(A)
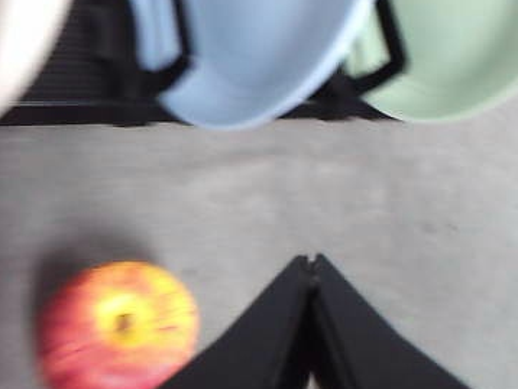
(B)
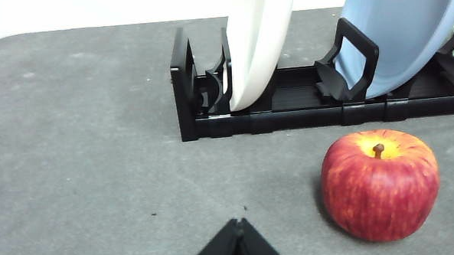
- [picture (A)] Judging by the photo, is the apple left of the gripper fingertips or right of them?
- left
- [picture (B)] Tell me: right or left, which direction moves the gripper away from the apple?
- left
